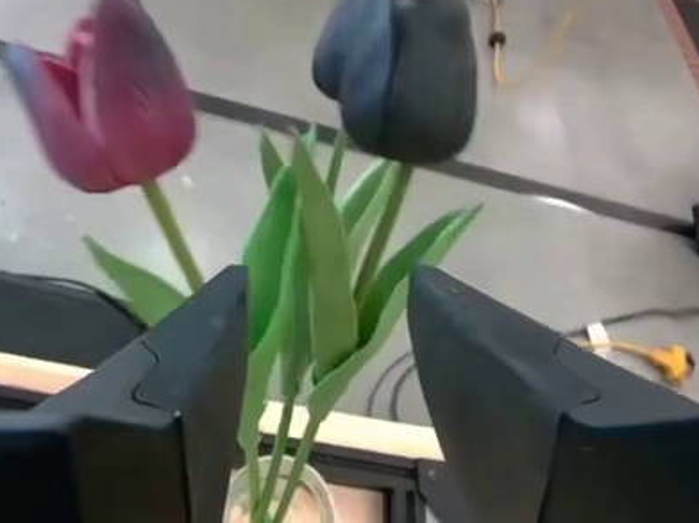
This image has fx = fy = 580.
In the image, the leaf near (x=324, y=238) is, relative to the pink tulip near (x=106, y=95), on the right.
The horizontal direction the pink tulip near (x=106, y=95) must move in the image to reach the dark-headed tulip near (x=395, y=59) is right.
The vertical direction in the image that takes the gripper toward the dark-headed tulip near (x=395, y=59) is up.
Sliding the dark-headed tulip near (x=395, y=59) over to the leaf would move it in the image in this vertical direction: down.
